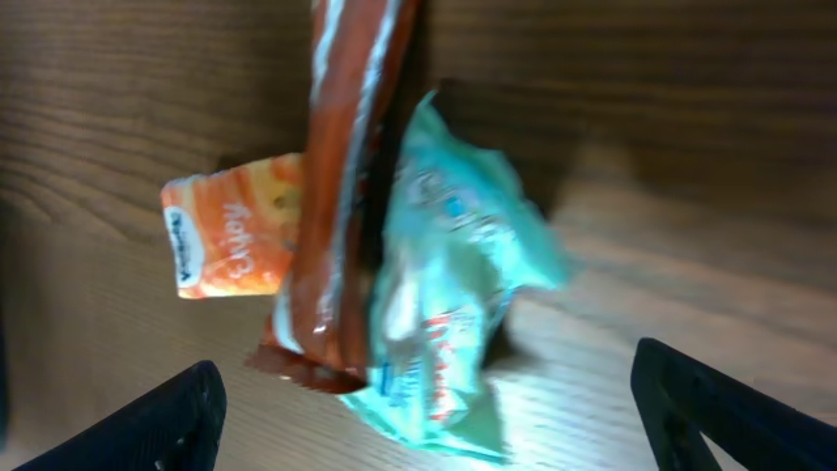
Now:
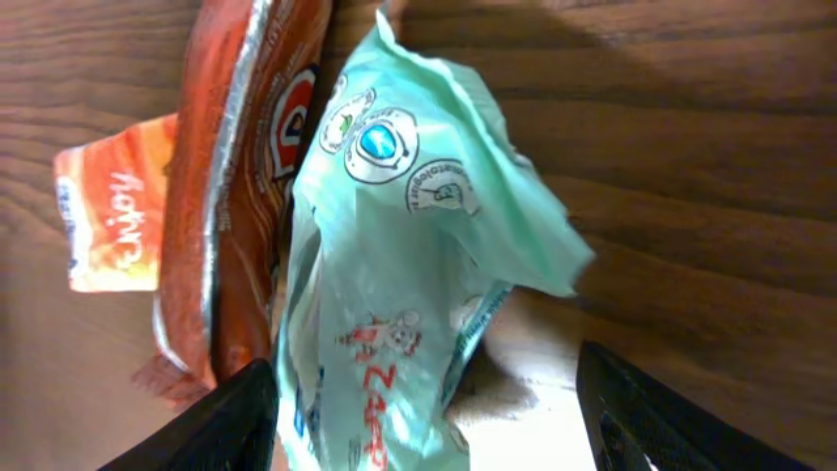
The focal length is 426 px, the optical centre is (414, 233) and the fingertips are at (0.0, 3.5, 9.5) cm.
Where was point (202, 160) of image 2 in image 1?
[328, 204]
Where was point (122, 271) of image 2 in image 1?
[234, 281]
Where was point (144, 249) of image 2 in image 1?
[255, 263]
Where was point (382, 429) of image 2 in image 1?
[445, 382]
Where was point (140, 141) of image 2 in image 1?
[249, 179]
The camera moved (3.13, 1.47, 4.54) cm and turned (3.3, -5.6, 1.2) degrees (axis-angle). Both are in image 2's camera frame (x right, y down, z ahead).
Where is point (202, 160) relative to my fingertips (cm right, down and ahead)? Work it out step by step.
Same point in image 1: (328, 204)
Lens distortion: small
Corrected for the turn = (328, 204) rotated by (-3.3, 5.6, -1.2) degrees = (370, 230)
Shift in x = 370 - 202 = 168 px
Pixels from centre = 370 - 414 = -44 px
Depth = (focal length * move right - pixels from centre * move ahead) / shift = (426 * 3.13 - (-44) * 4.54) / 168 = (1333.38 - (-199.76)) / 168 = 1533.14 / 168 = 9.1 cm
Right of the camera = (x - centre x) * depth / focal length = (202 - 414) * 9.1 / 426 = -4.5 cm
Down from the camera = (y - centre y) * depth / focal length = (160 - 233) * 9.1 / 426 = -1.6 cm
Offset = (right, down, depth) - fingertips = (-4.5, -1.6, 9.1) - (0.0, 3.5, 9.5) = (-4.5, -5.1, -0.4) cm
Would the fingertips close on that exact spot? no
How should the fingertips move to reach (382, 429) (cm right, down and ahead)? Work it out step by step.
Same point in image 1: (445, 382)
Lens distortion: small
Corrected for the turn = (445, 382) rotated by (-3.3, 5.6, -1.2) degrees = (492, 411)
Shift in x = 492 - 382 = 110 px
Pixels from centre = 492 - 414 = 78 px
Depth = (focal length * move right - pixels from centre * move ahead) / shift = (426 * 3.13 - 78 * 4.54) / 110 = (1333.38 - 354.12) / 110 = 979.26 / 110 = 8.9 cm
Right of the camera = (x - centre x) * depth / focal length = (382 - 414) * 8.9 / 426 = -0.7 cm
Down from the camera = (y - centre y) * depth / focal length = (429 - 233) * 8.9 / 426 = 4.1 cm
Offset = (right, down, depth) - fingertips = (-0.7, 4.1, 8.9) - (0.0, 3.5, 9.5) = (-0.7, 0.6, -0.6) cm
Would the fingertips close on that exact spot? yes
